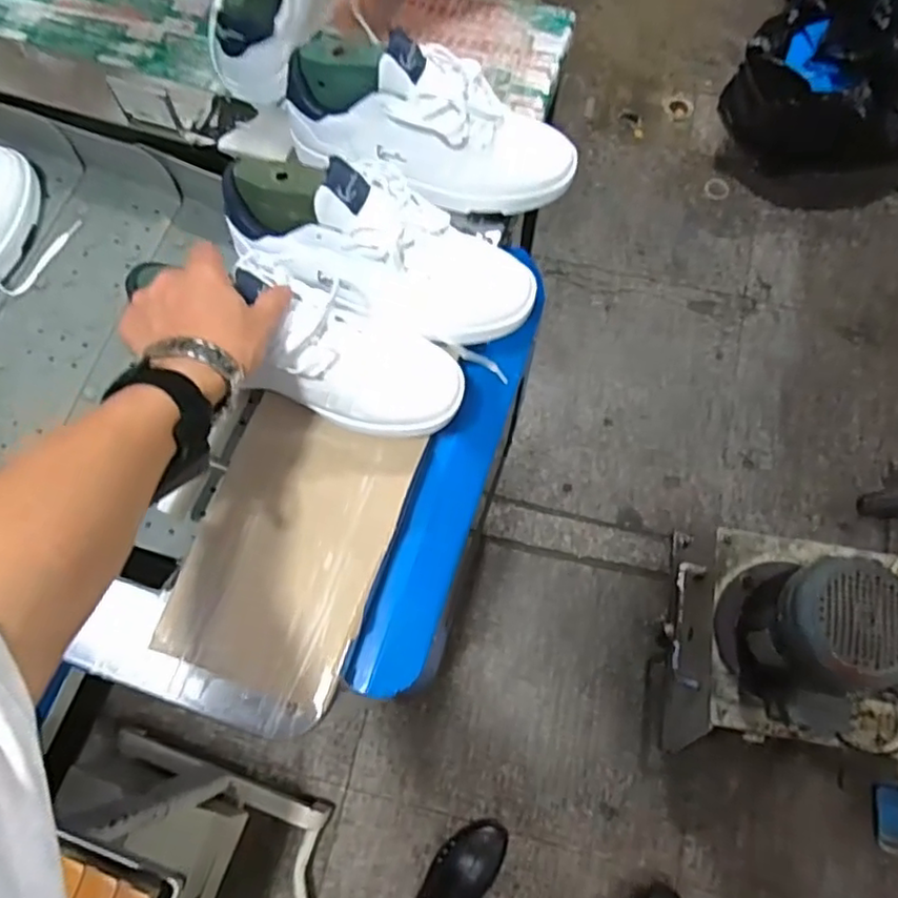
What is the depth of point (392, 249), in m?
0.551
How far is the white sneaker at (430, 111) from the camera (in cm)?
65.6
